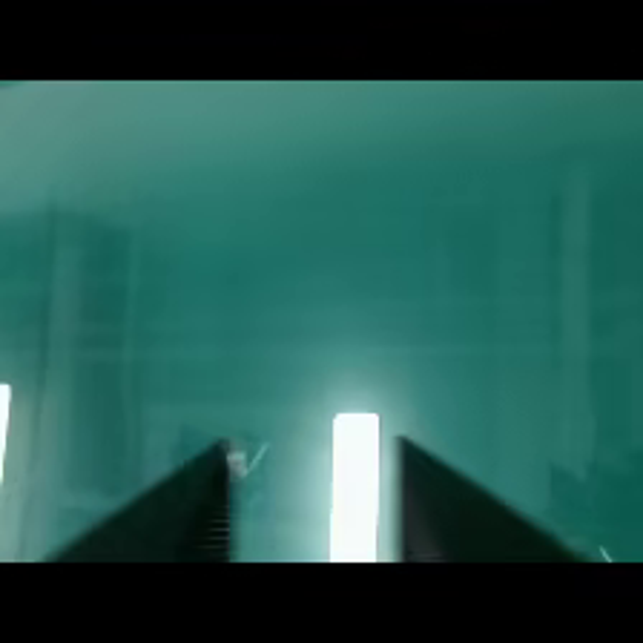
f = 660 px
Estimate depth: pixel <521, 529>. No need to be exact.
11 centimeters

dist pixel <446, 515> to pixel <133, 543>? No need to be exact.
6 centimeters

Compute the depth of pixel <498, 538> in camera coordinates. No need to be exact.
11 centimeters

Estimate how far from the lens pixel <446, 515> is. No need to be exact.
12 centimeters

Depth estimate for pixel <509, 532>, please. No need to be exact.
11 centimeters

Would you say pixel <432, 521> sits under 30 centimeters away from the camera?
yes

